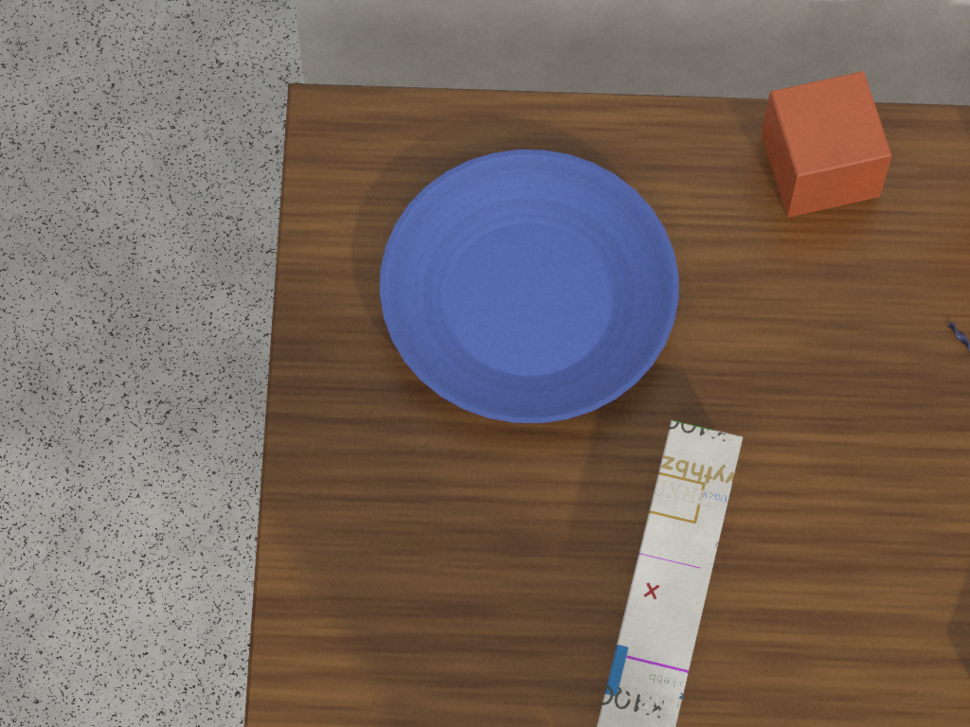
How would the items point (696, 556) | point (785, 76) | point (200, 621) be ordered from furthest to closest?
point (200, 621), point (785, 76), point (696, 556)

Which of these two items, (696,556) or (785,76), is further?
(785,76)

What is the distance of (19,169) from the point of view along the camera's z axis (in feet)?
8.174

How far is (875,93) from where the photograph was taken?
1874 mm

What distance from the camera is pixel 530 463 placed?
61.13 inches

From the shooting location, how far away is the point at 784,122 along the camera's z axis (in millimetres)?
1571

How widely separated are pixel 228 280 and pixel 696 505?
1023 mm

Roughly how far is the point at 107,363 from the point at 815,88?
3.255 feet

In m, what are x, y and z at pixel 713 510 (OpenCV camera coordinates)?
(0.118, 0.076, 1.493)

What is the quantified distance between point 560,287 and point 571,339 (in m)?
0.032

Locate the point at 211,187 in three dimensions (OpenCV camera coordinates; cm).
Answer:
(-23.6, -15.1, 248.5)

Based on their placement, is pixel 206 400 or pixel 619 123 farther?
pixel 206 400

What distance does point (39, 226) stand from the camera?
2.471m

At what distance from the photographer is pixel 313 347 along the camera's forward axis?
1578 millimetres

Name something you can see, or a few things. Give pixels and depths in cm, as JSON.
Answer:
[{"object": "plate", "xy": [529, 286], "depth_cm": 158.8}]

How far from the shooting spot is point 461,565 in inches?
60.27

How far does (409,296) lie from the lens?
5.161 ft

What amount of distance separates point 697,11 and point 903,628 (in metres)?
0.453
